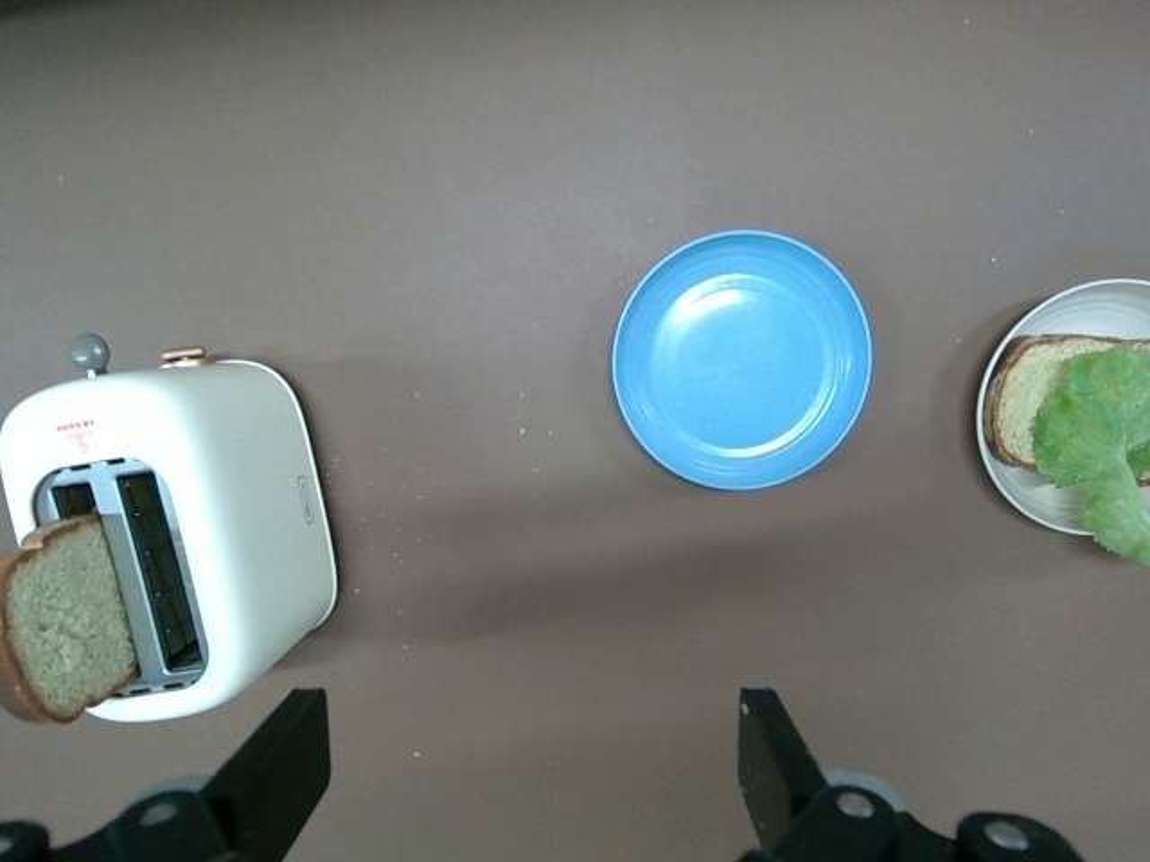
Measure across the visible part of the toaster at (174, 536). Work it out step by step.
Physical size ≈ 21.4 cm
Opposite edges: (133, 370), (216, 704)
Apparent size = √((216 - 133)² + (704 - 370)²) = 344 px
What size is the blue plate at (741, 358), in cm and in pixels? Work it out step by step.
Physical size ≈ 19.9 cm
Opposite edges: (742, 230), (742, 489)
Apparent size = 489 - 230 = 259 px
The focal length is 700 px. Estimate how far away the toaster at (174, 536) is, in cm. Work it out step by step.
Distance = focal length × physical size / apparent size = 700 × 21.4 / 344 = 43.5 cm
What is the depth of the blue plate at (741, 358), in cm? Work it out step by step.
Distance = focal length × physical size / apparent size = 700 × 19.9 / 259 = 53.8 cm
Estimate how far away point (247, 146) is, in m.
0.544
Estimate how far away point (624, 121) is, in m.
0.534
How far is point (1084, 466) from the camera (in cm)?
51.6
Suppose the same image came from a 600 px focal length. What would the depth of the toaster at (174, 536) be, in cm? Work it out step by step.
Distance = focal length × physical size / apparent size = 600 × 21.4 / 344 = 37.3 cm
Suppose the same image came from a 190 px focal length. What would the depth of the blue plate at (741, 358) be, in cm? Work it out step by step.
Distance = focal length × physical size / apparent size = 190 × 19.9 / 259 = 14.6 cm
